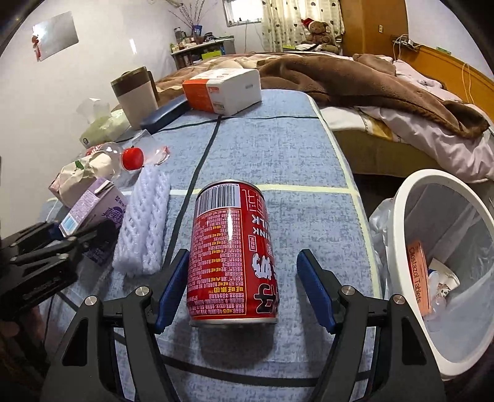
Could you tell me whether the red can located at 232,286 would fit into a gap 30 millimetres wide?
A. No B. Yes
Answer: A
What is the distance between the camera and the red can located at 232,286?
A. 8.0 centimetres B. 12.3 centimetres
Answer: A
